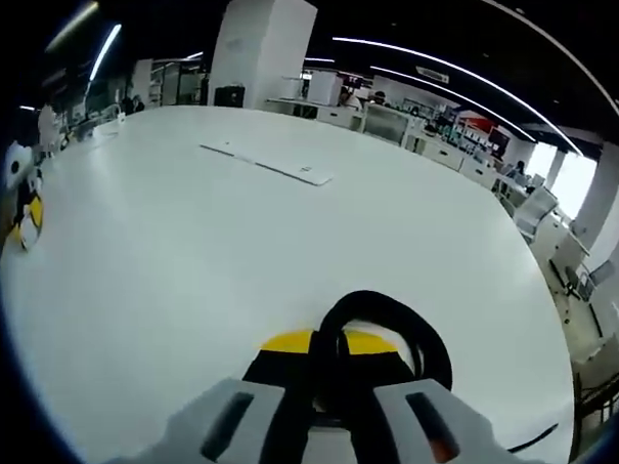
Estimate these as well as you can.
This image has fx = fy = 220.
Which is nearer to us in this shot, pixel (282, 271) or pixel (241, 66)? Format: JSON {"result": "pixel (282, 271)"}
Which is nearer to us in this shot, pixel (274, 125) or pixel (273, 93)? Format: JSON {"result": "pixel (274, 125)"}
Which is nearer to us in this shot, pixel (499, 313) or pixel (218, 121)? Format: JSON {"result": "pixel (499, 313)"}
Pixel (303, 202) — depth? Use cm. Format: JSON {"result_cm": 25.8}
